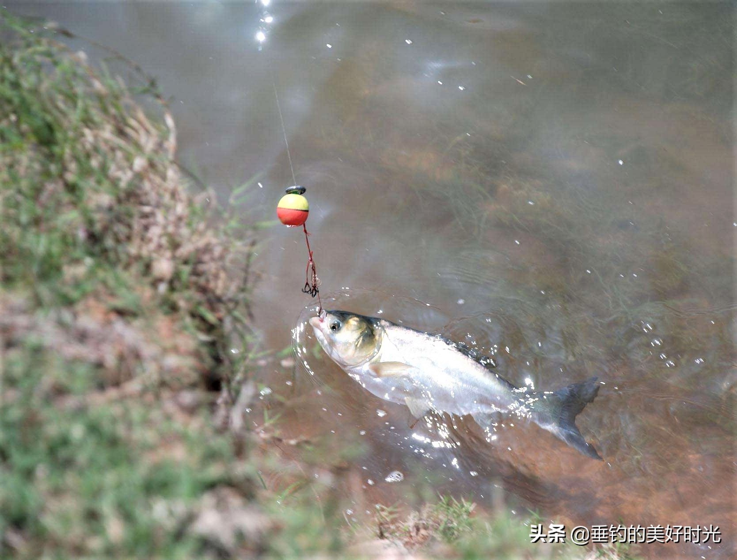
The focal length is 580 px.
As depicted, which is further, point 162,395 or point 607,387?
point 607,387

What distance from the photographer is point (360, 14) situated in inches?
257

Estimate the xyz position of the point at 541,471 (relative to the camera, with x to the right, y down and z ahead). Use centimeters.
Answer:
(127, 140, 421)

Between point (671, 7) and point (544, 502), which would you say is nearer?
point (544, 502)

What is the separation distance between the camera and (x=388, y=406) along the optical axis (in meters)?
4.39

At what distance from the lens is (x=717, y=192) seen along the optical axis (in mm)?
5785

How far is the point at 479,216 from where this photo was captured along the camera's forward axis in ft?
17.6

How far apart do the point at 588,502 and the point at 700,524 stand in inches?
30.8

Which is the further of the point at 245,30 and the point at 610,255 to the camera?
the point at 245,30

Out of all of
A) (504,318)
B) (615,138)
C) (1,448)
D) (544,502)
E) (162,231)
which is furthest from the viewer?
(615,138)

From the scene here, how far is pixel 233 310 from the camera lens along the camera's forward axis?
2.26 m

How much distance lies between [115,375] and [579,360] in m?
3.82

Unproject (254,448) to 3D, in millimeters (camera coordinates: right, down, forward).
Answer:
(-425, 627, 2146)

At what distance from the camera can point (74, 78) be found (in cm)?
240

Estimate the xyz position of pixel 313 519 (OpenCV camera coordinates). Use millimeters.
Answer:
(-172, 753, 1812)

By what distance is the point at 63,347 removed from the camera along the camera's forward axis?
6.02ft

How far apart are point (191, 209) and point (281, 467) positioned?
5.14 ft

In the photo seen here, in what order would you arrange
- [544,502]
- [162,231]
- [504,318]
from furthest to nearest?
1. [504,318]
2. [544,502]
3. [162,231]

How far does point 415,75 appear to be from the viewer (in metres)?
6.15

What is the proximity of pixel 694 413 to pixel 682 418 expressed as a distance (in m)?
0.12

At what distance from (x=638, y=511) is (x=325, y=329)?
2533 mm

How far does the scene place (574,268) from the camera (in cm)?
518

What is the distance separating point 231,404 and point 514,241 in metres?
3.73
